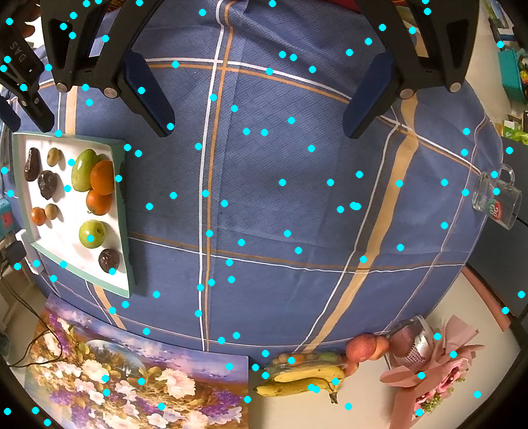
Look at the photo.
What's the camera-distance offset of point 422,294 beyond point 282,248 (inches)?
around 3.2 inches
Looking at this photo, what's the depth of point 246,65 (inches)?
around 6.3 inches
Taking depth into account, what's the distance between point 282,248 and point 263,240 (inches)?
around 1.0 inches
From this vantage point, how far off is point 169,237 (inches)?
around 9.0 inches
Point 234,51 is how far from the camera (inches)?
around 6.1 inches
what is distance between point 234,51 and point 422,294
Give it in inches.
around 22.5 inches
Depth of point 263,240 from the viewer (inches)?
around 9.2 inches
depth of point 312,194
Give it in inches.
around 8.5 inches
